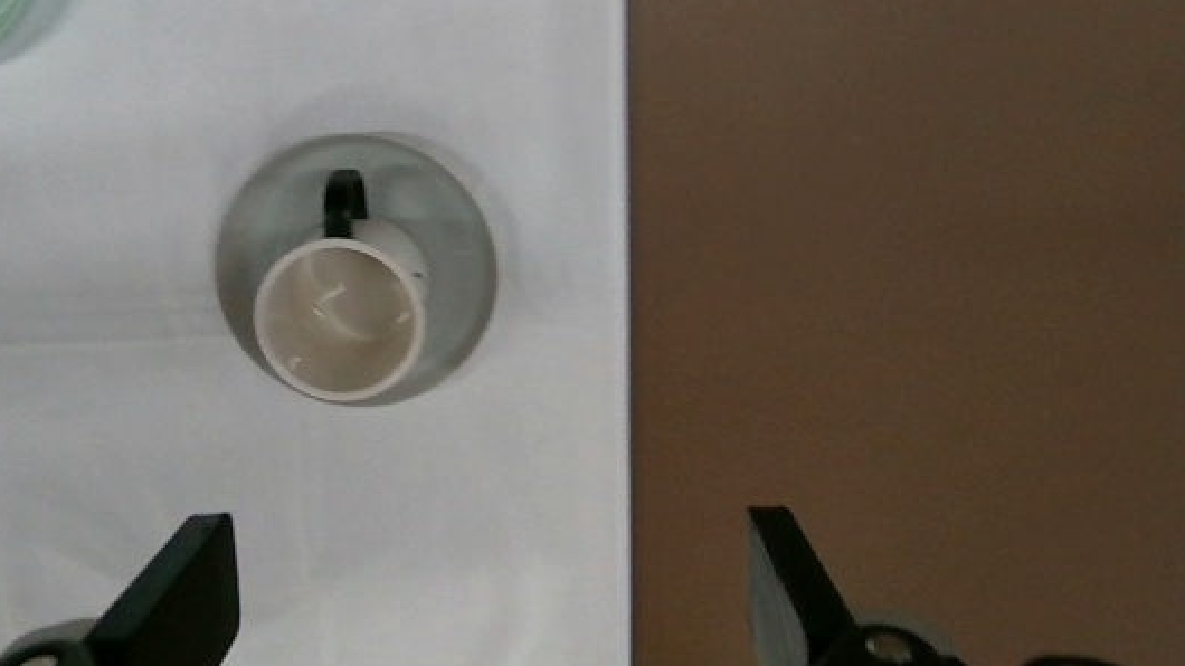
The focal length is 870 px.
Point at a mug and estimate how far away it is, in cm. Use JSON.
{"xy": [349, 316], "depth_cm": 58.0}
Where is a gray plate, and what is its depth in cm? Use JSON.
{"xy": [459, 246], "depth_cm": 57.2}
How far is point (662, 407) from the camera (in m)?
0.609
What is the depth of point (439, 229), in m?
0.570
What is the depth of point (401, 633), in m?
0.640
